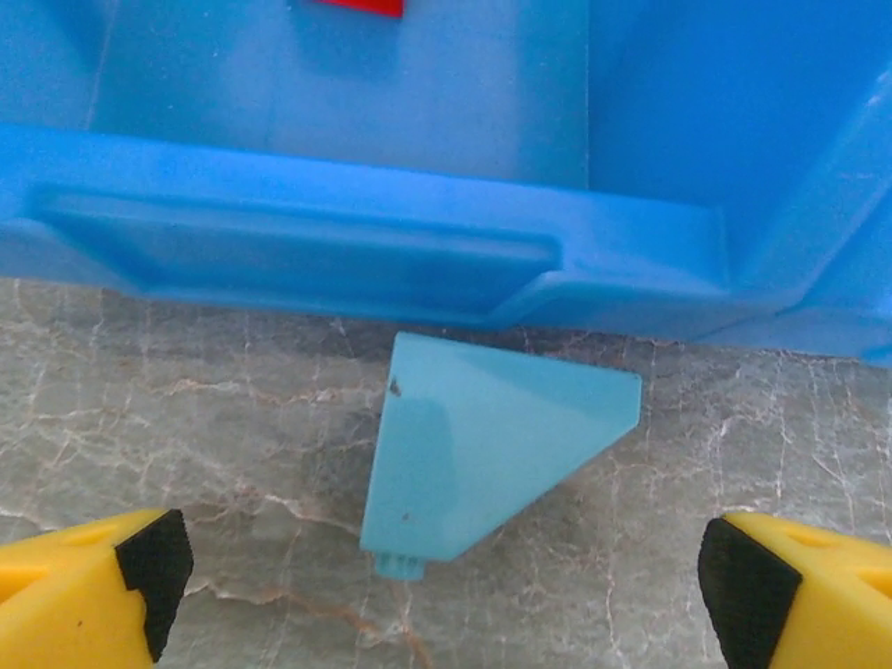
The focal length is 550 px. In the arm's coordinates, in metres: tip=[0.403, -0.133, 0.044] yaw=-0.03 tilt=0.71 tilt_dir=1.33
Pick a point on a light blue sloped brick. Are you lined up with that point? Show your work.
Light blue sloped brick: at (488, 452)
Spot straight below the gripper: (446, 538)
Offset right in the picture: about 0.008 m
Offset up in the picture: about 0.015 m
Picture right, in the arm's axes = (cos(yaw), sin(yaw)) = (cos(-0.03), sin(-0.03)) = (1.000, -0.030)
Picture up, in the arm's axes = (-sin(yaw), cos(yaw)) = (0.030, 1.000)
Move = offset right * picture right + offset up * picture up = 0.008 * (1.000, -0.030) + 0.015 * (0.030, 1.000) = (0.008, 0.015) m
Goal = tip + move = (0.403, -0.133) + (0.008, 0.015) = (0.411, -0.118) m
Distance to move = sqrt(0.008^2 + 0.015^2) = 0.017 m
Lined up (within 0.02 m)? 0.017 < 0.02, so yes
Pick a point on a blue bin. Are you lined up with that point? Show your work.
Blue bin: at (280, 237)
Spot straight below the gripper: (446, 538)
Offset right in the picture: about -0.027 m
Offset up in the picture: about 0.045 m
Picture right, in the arm's axes = (cos(yaw), sin(yaw)) = (cos(-0.03), sin(-0.03)) = (1.000, -0.030)
Picture up, in the arm's axes = (-sin(yaw), cos(yaw)) = (0.030, 1.000)
Move = offset right * picture right + offset up * picture up = -0.027 * (1.000, -0.030) + 0.045 * (0.030, 1.000) = (-0.026, 0.046) m
Goal = tip + move = (0.403, -0.133) + (-0.026, 0.046) = (0.377, -0.087) m
Distance to move = sqrt((-0.026)^2 + 0.046^2) = 0.053 m
Lined up (within 0.02 m)? 0.053 >= 0.02, so no
